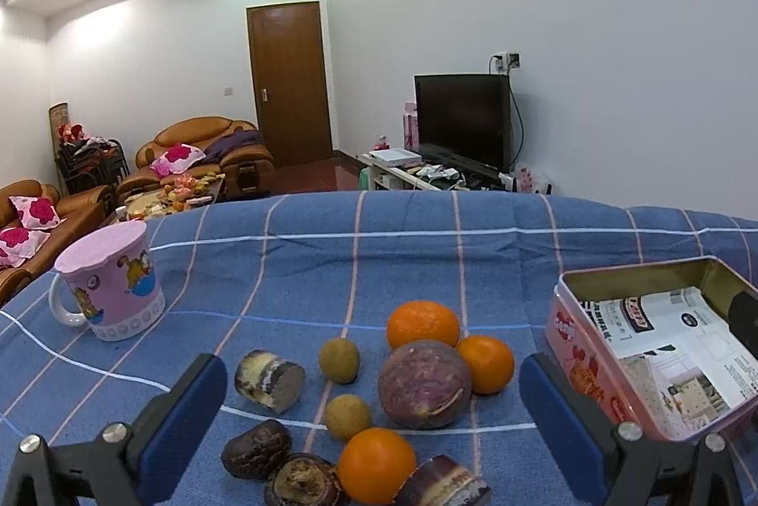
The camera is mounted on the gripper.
proximity winner the pink cartoon mug vs the purple round fruit: The purple round fruit
more distant of the kiwi @ 338,360 / the television @ 463,112: The television
the kiwi @ 338,360 span across: 2.6 cm
